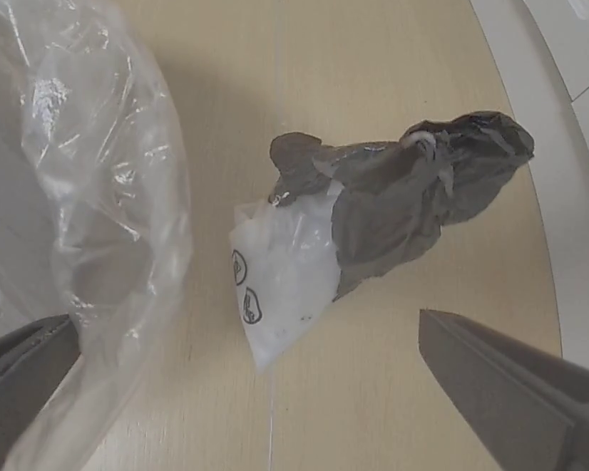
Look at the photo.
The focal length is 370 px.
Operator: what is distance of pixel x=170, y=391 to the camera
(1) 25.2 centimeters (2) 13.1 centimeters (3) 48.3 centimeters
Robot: 1
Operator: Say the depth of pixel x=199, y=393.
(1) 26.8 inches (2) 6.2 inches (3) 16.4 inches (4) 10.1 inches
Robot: 4
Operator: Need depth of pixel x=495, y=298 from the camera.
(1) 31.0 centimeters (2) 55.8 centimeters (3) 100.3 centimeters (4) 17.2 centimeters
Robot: 1
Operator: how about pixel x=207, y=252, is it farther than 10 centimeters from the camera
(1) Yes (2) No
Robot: 1
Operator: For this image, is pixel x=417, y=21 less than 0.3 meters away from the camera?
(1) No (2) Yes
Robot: 1
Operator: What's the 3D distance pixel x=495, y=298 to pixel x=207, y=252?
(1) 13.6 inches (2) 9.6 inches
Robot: 2
